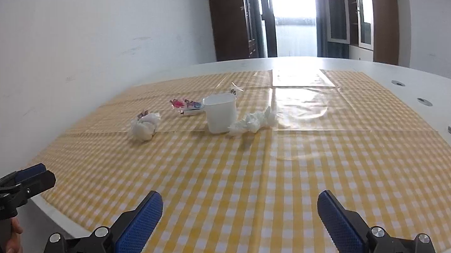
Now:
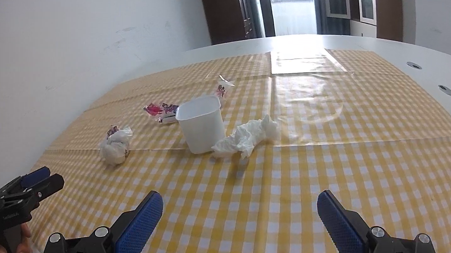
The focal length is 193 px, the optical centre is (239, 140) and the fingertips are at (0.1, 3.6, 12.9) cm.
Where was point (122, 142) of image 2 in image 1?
[152, 122]
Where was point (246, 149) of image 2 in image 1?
[254, 126]
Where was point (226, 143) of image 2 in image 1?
[239, 124]
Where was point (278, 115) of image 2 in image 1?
[276, 113]
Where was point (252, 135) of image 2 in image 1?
[258, 120]
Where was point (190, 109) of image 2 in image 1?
[212, 99]
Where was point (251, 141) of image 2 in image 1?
[257, 123]
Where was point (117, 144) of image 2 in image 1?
[148, 123]
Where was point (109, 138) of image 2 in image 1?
[141, 119]
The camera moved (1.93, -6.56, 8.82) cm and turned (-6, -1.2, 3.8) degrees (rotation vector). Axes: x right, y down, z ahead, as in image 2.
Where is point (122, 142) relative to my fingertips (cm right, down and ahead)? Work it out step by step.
Same point in image 1: (152, 122)
Lens distortion: large, but it mostly cancels out here
Without the rotation = (152, 122) rotated by (6, 1.2, -3.8) degrees = (154, 107)
Parallax in y = 107 - 142 = -35 px
Pixels from centre = 107 - 140 = -33 px
Depth = (focal length · move down - pixels from centre · move ahead) / parallax = (193 · (-6.56) - (-33) · 8.82) / (-35) = (-1266.08 - (-291.06)) / (-35) = -975.02 / (-35) = 27.9 cm
Right of the camera ≈ -19.4 cm
Down from the camera ≈ 0.4 cm
Offset = (right, down, depth) - fingertips = (-19.4, 0.4, 27.9) - (0.1, 3.6, 12.9) = (-19.5, -3.2, 15.0) cm
Between the fingers? no
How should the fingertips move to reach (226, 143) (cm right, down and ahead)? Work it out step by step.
Same point in image 1: (239, 124)
Lens distortion: small
Without the rotation = (239, 124) rotated by (6, 1.2, -3.8) degrees = (241, 103)
Parallax in y = 103 - 143 = -40 px
Pixels from centre = 103 - 140 = -37 px
Depth = (focal length · move down - pixels from centre · move ahead) / parallax = (193 · (-6.56) - (-37) · 8.82) / (-40) = (-1266.08 - (-326.34)) / (-40) = -939.74 / (-40) = 23.5 cm
Right of the camera = (x - centre x) · depth / focal length = (226 - 239) · 23.5 / 193 = -1.6 cm
Down from the camera = (y - centre y) · depth / focal length = (143 - 140) · 23.5 / 193 = 0.4 cm
Offset = (right, down, depth) - fingertips = (-1.6, 0.4, 23.5) - (0.1, 3.6, 12.9) = (-1.7, -3.2, 10.6) cm
Between the fingers? no
